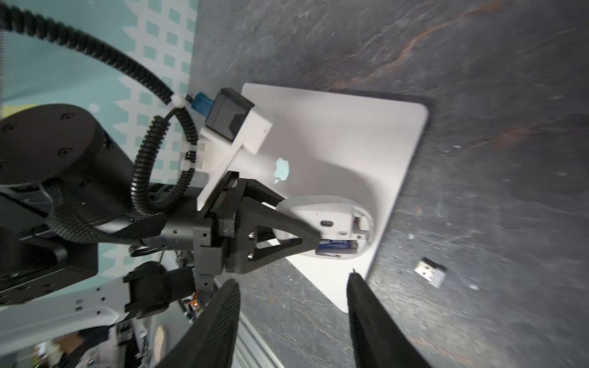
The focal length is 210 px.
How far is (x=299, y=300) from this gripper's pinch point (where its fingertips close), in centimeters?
21.9

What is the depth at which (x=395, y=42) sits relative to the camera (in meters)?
0.212

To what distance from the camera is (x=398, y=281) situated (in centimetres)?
20.1

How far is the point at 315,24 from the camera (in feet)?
0.930

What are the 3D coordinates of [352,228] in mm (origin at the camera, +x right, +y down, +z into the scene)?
(59, 44, 193)

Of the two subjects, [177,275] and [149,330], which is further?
[149,330]

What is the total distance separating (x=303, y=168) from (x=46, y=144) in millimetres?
230

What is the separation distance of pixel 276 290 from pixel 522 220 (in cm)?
28.6

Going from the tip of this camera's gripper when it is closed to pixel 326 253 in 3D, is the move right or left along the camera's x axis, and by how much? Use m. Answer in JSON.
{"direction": "right", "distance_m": 0.036}

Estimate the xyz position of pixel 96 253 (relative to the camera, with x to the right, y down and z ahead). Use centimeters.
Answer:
(-17.7, 6.5, 18.8)

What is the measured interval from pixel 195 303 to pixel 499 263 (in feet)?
1.798

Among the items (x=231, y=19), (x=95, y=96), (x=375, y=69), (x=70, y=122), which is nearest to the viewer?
(x=70, y=122)

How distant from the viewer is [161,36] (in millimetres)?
596

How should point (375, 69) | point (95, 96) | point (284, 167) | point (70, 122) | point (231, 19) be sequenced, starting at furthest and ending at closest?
point (95, 96) → point (231, 19) → point (284, 167) → point (375, 69) → point (70, 122)

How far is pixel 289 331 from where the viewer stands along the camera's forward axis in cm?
29.6

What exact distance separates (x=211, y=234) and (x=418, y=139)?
19.7 centimetres

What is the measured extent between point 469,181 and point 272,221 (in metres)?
0.165

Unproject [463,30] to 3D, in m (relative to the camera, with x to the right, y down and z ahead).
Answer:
(0.148, -0.117, 0.174)

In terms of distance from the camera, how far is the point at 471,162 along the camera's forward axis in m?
0.168

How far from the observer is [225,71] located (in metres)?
0.449

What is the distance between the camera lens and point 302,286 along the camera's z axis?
0.924 ft

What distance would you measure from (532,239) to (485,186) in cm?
4.2

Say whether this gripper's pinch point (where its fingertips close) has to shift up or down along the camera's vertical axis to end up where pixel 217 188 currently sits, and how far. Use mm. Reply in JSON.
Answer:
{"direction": "up", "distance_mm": 42}

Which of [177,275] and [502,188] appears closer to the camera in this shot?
[502,188]

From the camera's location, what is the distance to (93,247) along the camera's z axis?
18.4 centimetres

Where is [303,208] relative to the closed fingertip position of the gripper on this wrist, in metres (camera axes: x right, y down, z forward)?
(0.013, -0.025, 0.096)

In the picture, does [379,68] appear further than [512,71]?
Yes
